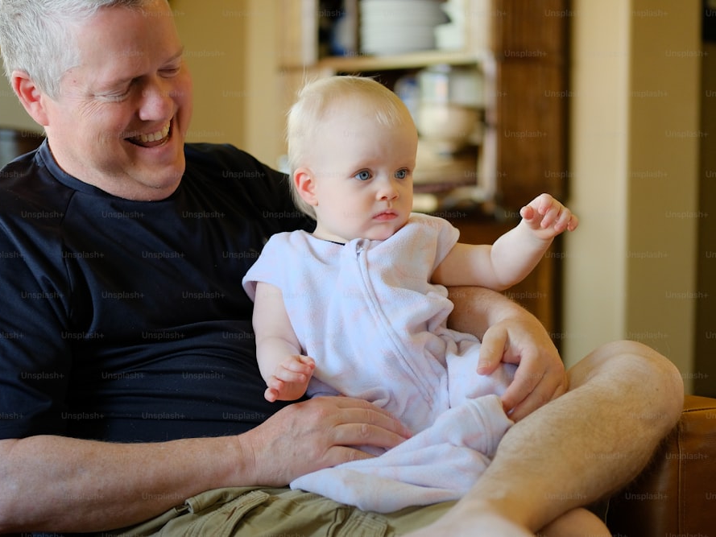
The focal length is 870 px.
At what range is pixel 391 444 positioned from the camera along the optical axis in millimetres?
1338

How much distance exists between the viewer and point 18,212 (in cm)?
139

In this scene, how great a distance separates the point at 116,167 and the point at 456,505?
84 cm

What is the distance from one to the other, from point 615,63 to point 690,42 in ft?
1.17

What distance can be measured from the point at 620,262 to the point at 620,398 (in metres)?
2.13

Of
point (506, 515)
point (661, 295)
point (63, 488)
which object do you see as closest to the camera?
point (506, 515)

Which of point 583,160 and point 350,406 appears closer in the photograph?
point 350,406

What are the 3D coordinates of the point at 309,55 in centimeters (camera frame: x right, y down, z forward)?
(-20, -90, 367)

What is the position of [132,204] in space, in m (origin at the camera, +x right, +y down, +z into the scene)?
(-0.40, -0.11, 1.54)

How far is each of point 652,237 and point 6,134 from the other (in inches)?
92.4

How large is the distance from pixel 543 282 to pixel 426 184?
602 millimetres

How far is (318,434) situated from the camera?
4.29 ft

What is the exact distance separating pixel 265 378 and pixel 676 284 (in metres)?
2.51

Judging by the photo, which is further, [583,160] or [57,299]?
[583,160]

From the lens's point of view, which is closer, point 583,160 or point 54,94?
point 54,94

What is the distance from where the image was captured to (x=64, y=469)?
125 cm

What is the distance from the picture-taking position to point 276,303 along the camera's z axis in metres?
1.47

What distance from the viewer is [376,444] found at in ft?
4.36

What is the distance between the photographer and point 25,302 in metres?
1.33

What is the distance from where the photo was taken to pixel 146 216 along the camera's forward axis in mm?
1542

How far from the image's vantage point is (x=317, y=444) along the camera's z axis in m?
1.31

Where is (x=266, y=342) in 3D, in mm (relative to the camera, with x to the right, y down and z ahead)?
(-149, 121, 1426)

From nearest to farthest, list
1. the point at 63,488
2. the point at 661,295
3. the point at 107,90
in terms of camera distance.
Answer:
the point at 63,488, the point at 107,90, the point at 661,295
